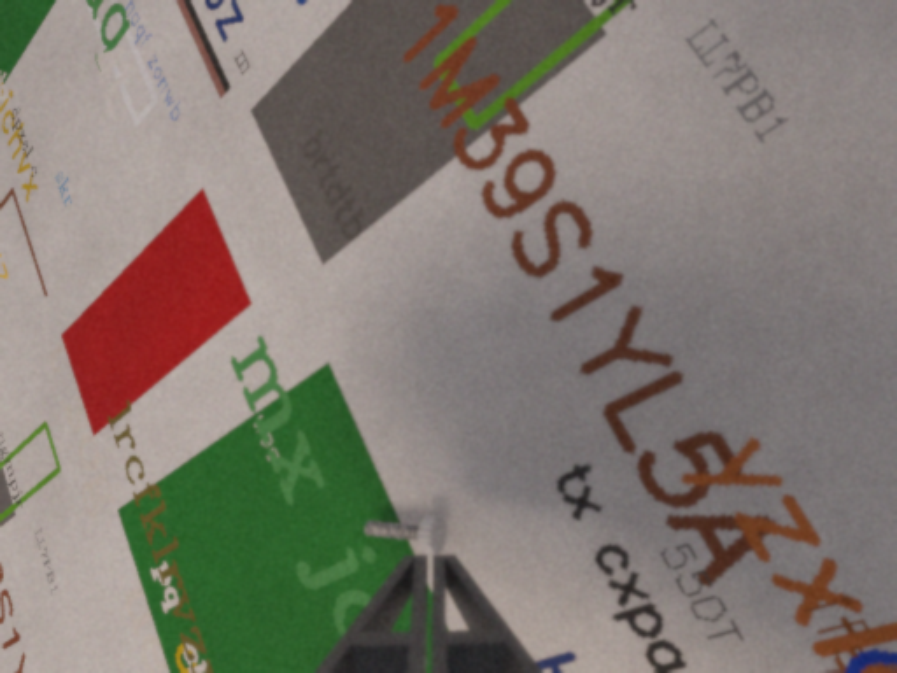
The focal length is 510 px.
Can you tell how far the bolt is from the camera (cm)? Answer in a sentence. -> The bolt lies at roughly 9.9 cm from the camera.
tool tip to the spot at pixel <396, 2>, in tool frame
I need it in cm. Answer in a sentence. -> In the end effector's own frame, reaching the spot at pixel <396, 2> takes a move of 0.7 cm to the left, 9.5 cm up and 6.0 cm forward.
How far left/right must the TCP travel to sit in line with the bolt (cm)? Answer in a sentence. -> To line the gripper up with the bolt, it needs to move 0.1 cm to the left.
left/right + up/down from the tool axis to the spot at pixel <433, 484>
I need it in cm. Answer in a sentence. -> The horizontal and vertical correction to target the spot at pixel <433, 484> is 0.0 cm to the right and 0.1 cm up.
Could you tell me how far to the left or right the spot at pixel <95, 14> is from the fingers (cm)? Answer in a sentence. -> Centering the tool tip on the spot at pixel <95, 14> calls for a sideways translation of 10.4 cm to the left.
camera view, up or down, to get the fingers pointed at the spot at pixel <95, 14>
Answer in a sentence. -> In the camera picture, the jaws need to travel toward the spot at pixel <95, 14> by going up.
